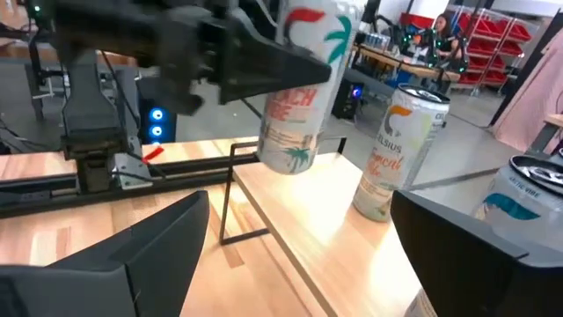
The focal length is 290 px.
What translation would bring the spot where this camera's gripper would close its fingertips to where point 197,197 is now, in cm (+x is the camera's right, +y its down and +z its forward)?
(-3.8, -0.5, -1.2)

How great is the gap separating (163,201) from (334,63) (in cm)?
42.9

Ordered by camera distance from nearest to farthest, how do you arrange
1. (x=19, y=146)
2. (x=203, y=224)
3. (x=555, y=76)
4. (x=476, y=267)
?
(x=476, y=267)
(x=203, y=224)
(x=19, y=146)
(x=555, y=76)

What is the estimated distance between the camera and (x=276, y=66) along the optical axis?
0.640 ft

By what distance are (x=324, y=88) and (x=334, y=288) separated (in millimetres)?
174

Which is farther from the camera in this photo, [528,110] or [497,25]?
[497,25]

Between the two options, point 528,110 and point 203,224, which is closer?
point 203,224

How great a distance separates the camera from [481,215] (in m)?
0.168

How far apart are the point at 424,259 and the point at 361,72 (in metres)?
3.851

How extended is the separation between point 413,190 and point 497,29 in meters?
4.139

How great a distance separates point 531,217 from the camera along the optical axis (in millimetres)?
146

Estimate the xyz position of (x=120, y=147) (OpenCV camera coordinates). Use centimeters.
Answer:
(-26.5, -1.5, 47.4)

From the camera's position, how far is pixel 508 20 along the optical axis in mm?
4605

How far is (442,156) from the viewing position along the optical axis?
313.6 centimetres

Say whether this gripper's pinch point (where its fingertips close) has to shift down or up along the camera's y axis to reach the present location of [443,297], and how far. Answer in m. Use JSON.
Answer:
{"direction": "down", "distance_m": 0.021}

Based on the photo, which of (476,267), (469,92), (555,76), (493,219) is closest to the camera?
(476,267)

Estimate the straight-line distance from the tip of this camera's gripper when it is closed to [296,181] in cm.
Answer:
28.4

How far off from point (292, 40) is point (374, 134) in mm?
3331

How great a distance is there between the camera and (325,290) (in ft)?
0.823

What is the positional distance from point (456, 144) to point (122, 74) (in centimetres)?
364.7

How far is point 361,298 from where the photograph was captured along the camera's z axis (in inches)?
9.85

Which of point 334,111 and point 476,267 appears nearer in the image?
point 476,267

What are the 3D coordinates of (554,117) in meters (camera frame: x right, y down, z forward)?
(1.953, -0.277, 2.015)

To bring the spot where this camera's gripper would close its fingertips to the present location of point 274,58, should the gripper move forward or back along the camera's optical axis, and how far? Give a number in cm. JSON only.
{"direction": "forward", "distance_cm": 8.2}

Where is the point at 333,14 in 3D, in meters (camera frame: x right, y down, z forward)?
(0.036, -0.096, 0.193)

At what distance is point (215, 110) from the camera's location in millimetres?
3144

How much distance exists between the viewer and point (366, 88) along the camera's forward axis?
3.514 meters
